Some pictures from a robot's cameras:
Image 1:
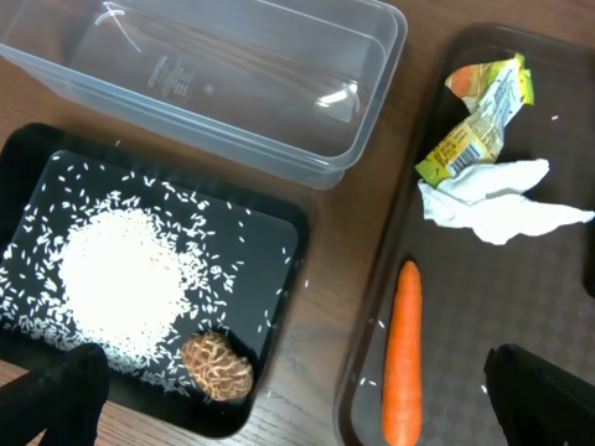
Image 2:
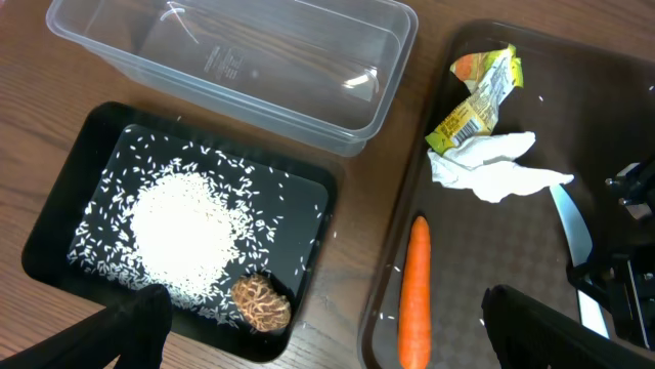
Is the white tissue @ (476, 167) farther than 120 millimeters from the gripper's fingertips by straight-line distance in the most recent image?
yes
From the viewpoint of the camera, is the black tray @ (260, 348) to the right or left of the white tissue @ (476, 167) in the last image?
left
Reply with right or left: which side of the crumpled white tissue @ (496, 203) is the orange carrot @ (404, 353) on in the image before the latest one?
left
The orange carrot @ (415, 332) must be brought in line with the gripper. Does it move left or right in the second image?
left
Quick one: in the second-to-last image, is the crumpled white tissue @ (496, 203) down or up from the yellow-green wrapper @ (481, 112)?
down
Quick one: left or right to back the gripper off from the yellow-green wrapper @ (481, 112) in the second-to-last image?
left
